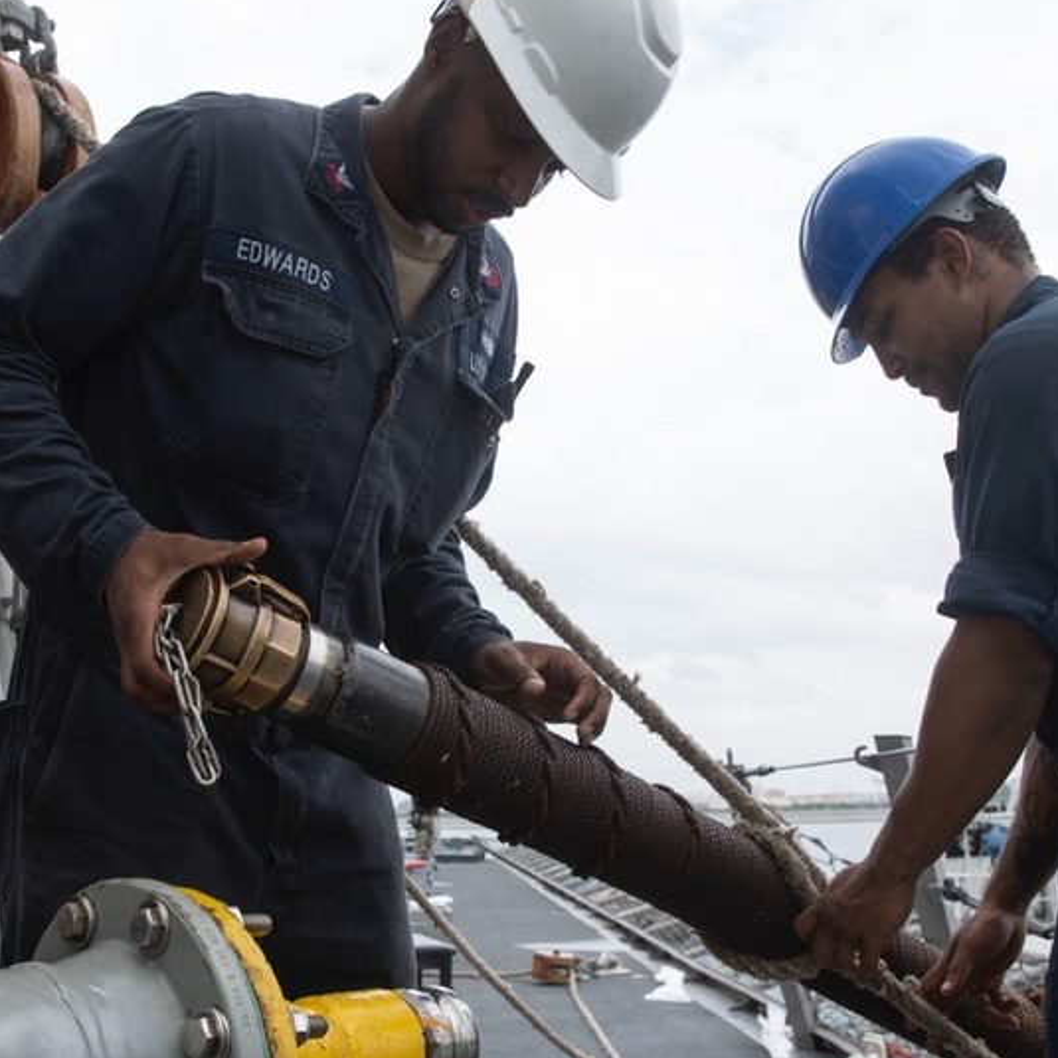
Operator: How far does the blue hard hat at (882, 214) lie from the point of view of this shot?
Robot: Approximately 92.5 inches.
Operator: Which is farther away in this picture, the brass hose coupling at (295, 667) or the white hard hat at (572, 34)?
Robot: The white hard hat is further away.
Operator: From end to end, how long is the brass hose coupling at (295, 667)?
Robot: About 10.3 inches.
